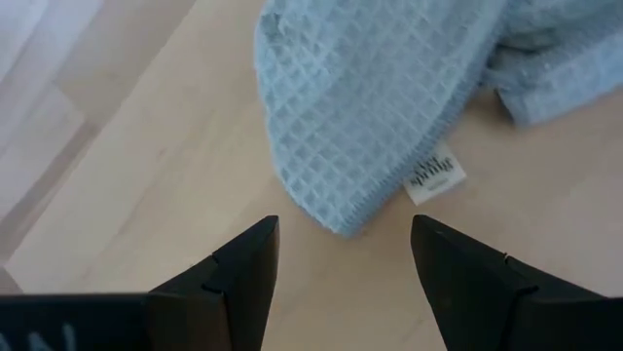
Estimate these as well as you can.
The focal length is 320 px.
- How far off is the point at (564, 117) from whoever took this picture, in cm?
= 13.3
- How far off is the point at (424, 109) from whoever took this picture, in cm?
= 12.0
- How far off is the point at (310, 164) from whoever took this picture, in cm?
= 13.2
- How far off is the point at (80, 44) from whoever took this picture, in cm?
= 18.7
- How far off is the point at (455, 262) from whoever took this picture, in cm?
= 7.6
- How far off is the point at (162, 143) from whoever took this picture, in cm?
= 17.4
